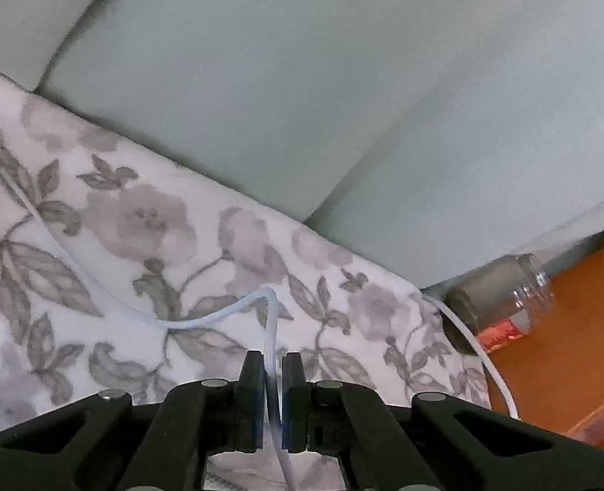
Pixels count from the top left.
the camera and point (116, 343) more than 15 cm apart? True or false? true
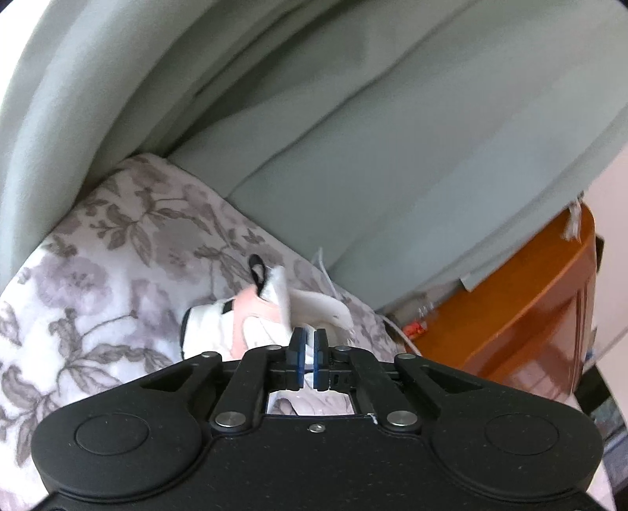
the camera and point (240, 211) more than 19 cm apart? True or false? true
